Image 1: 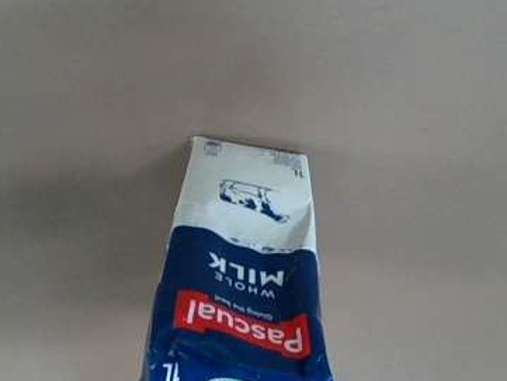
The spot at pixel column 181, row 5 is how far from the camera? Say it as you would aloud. thirty-two centimetres
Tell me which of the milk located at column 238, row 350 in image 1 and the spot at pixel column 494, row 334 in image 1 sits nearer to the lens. the milk located at column 238, row 350 in image 1
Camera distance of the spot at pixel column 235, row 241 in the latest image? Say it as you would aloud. twenty-six centimetres
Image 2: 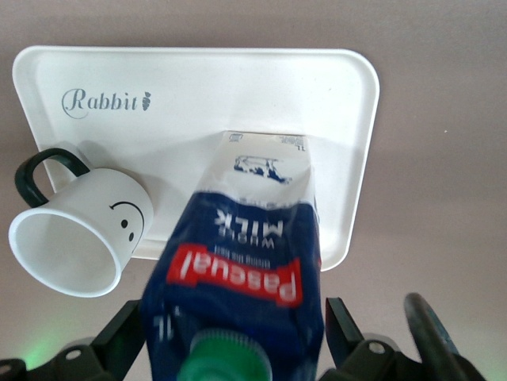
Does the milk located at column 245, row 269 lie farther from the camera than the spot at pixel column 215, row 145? no
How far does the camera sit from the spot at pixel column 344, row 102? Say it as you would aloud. twenty-five centimetres
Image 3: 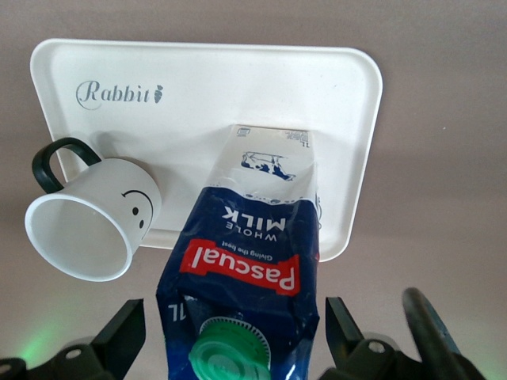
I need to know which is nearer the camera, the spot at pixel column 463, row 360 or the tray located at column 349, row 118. the spot at pixel column 463, row 360
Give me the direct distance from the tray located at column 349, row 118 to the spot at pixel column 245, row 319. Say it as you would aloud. twenty-one centimetres
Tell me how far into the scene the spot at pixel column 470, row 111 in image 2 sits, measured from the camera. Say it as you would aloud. twenty-five centimetres
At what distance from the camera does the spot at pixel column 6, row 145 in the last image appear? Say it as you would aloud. thirty-three centimetres
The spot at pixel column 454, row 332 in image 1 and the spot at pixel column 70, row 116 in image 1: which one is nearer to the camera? the spot at pixel column 70, row 116 in image 1
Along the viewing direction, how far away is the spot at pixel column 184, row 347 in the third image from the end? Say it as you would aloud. nineteen centimetres
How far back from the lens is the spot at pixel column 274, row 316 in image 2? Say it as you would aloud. eleven centimetres
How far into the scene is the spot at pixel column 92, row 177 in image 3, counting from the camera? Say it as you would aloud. twenty-seven centimetres
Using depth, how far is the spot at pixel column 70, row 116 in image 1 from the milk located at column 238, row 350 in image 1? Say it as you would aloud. twenty-one centimetres
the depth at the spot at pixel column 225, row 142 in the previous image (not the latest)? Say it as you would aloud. twenty-five centimetres
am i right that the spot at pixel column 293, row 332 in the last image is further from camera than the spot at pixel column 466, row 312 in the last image no
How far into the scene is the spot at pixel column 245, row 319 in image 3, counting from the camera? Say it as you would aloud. thirteen centimetres
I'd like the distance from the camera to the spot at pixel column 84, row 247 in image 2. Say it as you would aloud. thirty centimetres
